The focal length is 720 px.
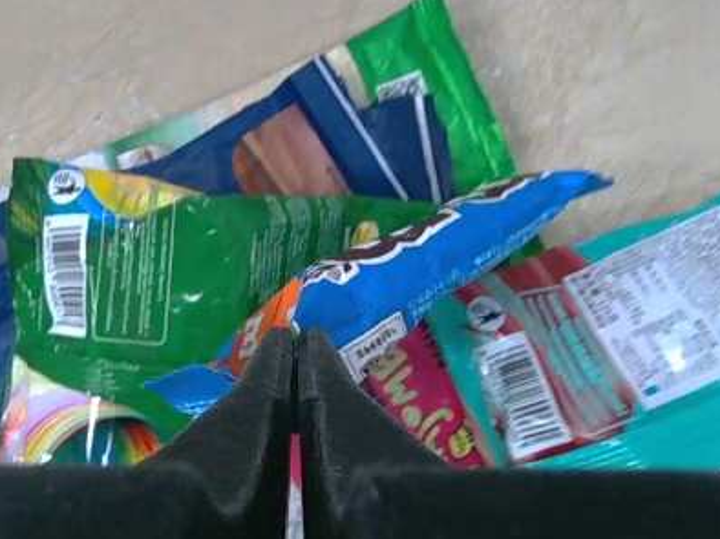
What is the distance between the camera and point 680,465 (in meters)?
0.221

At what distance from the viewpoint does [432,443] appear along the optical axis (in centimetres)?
22.4

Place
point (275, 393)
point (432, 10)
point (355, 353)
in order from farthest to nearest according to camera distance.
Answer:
point (432, 10) > point (355, 353) > point (275, 393)

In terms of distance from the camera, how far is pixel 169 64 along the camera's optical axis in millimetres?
301

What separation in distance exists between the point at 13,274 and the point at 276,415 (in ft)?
0.495

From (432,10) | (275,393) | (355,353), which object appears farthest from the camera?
(432,10)

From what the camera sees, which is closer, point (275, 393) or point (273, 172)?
point (275, 393)

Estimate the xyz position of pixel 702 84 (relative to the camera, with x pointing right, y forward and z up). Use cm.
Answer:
(12.8, 27.9, 7.0)

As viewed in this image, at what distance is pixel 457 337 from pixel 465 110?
0.288 ft

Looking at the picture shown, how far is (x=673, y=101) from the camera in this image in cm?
27.9

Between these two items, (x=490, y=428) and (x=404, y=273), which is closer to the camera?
(x=404, y=273)

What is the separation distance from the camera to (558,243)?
278mm

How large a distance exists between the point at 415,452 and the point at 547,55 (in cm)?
23.4

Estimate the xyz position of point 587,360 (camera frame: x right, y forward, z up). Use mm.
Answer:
(71, 231, -29)

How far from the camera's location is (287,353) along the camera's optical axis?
0.127 metres

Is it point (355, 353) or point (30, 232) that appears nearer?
point (355, 353)

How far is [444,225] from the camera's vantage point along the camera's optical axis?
18.7 centimetres

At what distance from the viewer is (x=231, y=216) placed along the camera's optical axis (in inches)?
8.20

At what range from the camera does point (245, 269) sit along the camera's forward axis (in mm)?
208

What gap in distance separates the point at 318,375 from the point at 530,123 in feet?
0.651

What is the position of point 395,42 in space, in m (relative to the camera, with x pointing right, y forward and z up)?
(0.013, 0.267, 0.084)

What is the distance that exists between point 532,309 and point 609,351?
0.027 m

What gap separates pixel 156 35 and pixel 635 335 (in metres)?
0.224
